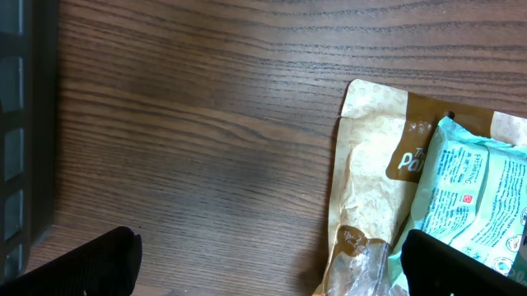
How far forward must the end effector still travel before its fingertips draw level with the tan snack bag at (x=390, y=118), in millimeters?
107 millimeters
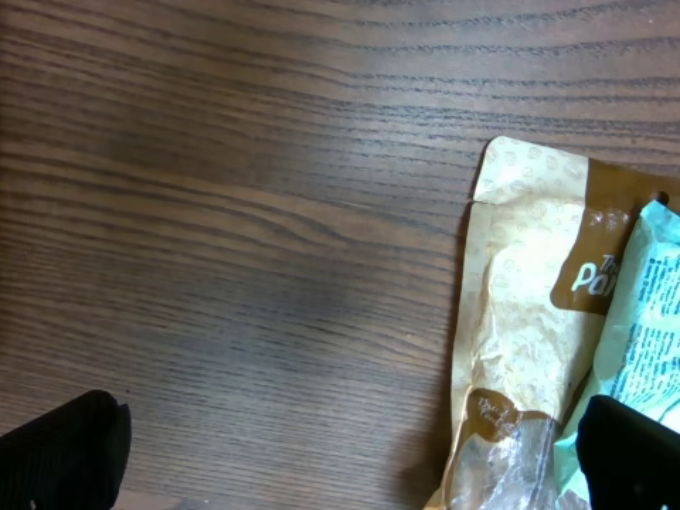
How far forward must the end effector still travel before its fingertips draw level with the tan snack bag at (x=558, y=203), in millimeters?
108 millimeters
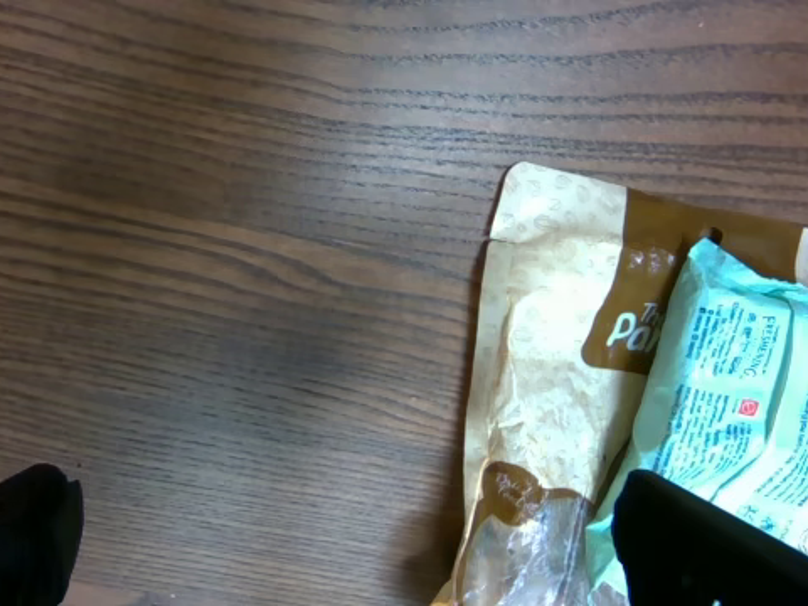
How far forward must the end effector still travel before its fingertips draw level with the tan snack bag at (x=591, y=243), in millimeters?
107 millimeters
